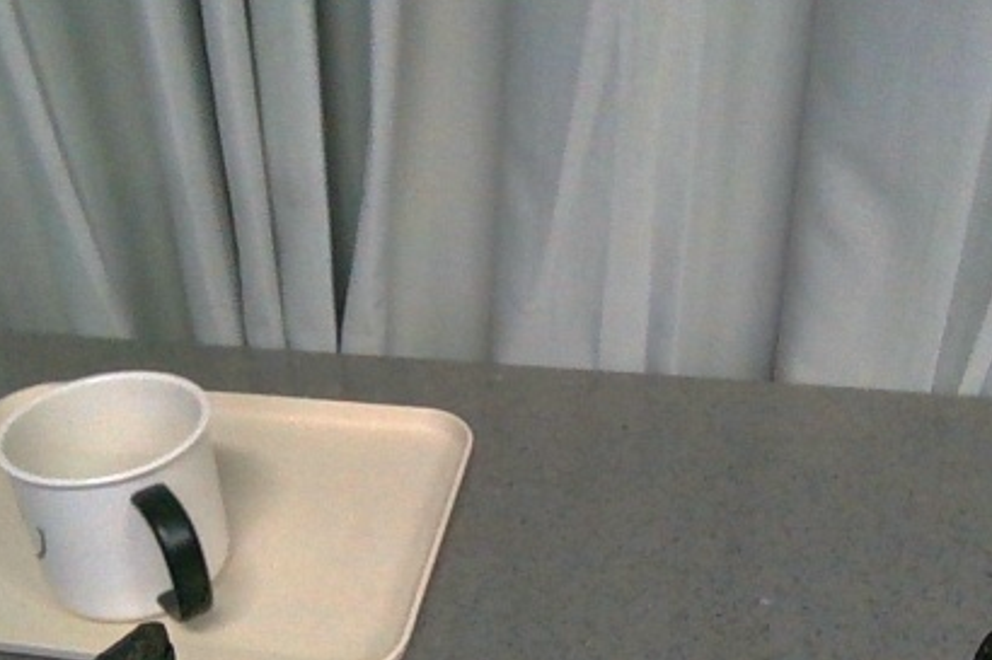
Pushing the handle from its right side in the image, would it travel toward the middle or the edge of the photo? The edge
With pixel x increasing to the right, is the image centre's x minus the white mug's x-coordinate positive or negative? Positive
